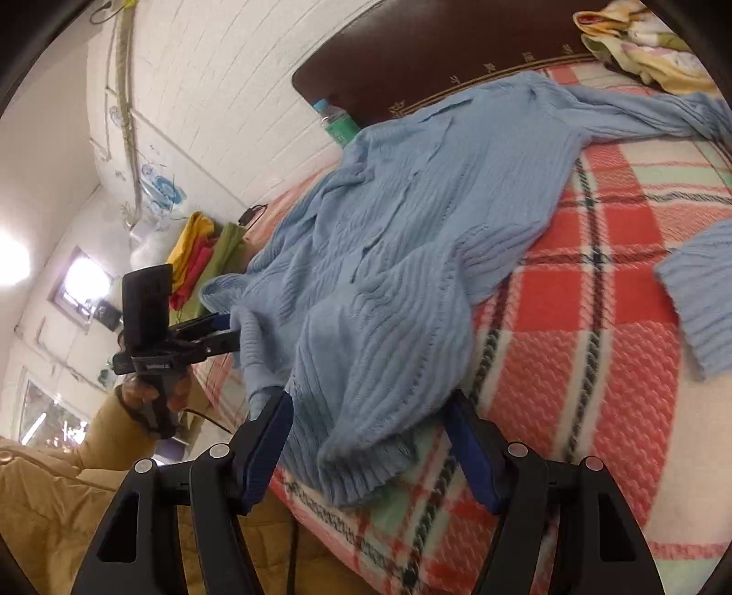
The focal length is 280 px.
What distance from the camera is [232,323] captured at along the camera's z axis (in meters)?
0.239

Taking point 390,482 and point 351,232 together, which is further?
point 351,232

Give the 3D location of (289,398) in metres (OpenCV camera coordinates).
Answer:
(-0.032, 0.032, 0.110)

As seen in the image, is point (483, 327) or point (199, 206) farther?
point (199, 206)

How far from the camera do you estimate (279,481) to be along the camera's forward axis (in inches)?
6.28

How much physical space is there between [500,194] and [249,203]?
1080 millimetres

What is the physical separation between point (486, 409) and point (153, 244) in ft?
4.925

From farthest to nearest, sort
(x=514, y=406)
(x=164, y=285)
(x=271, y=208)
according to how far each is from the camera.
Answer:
(x=271, y=208), (x=164, y=285), (x=514, y=406)

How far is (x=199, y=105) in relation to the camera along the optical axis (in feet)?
1.870

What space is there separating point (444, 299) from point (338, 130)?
0.556 metres

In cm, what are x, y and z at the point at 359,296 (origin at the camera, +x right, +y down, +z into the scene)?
(-0.3, -1.1, 12.4)

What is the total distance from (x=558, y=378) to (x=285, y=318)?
0.678 ft

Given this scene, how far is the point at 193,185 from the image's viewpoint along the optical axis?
1.003 meters

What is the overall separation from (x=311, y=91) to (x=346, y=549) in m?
0.728

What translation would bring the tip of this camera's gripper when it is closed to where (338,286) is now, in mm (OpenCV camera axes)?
(-23, -62, 83)

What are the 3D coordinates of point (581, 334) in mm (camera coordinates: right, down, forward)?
(86, 5, 90)

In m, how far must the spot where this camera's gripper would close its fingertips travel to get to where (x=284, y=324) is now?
0.130

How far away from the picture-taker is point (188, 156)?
823 millimetres

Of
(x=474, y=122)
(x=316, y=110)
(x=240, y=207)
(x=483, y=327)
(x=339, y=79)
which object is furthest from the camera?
(x=240, y=207)

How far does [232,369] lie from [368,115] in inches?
21.70

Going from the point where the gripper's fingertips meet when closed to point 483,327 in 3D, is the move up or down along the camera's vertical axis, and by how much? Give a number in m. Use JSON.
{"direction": "up", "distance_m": 0.033}

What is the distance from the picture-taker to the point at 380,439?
0.341 ft

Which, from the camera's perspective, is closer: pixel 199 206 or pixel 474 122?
pixel 474 122

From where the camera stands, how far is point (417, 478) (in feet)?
0.342

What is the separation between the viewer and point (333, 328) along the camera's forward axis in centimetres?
12.4

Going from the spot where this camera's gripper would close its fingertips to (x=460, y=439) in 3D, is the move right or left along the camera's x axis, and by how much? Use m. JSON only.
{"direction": "right", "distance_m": 0.032}

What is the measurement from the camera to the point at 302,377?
12.8cm
